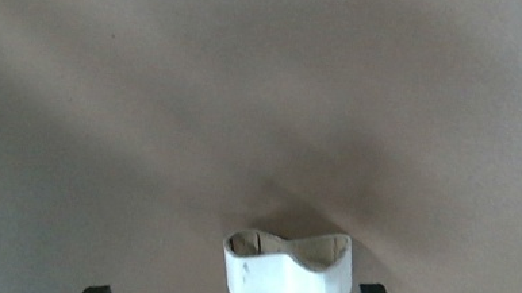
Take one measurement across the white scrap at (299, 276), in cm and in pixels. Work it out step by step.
True span ≈ 4.8 cm
Opposite edges: (226, 273), (351, 279)
Apparent span = √((351 − 226)² + (279 − 273)²) = 125 px
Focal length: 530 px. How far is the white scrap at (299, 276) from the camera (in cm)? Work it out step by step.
Depth = focal length × true span ÷ apparent span = 530 × 4.8 ÷ 125 = 20.4 cm
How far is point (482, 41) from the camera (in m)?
0.187
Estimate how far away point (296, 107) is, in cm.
21.1
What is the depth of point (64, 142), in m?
0.249
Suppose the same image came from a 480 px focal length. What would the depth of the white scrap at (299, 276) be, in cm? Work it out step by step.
Depth = focal length × true span ÷ apparent span = 480 × 4.8 ÷ 125 = 18.4 cm
